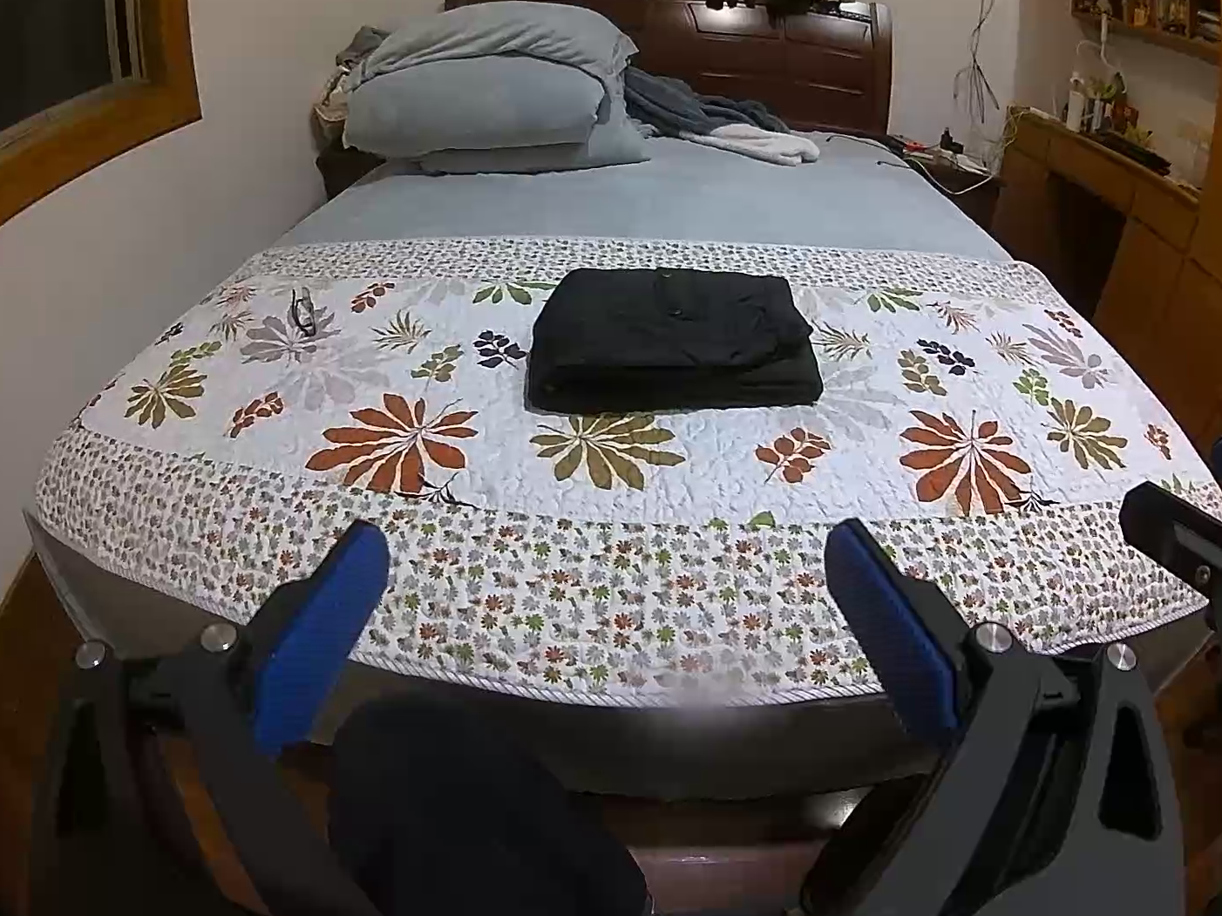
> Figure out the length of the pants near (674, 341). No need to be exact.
319 mm
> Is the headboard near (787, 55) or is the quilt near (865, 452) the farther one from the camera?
The headboard
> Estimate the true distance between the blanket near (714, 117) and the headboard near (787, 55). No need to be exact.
615 mm
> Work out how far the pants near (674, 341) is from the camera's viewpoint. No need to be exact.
571 mm
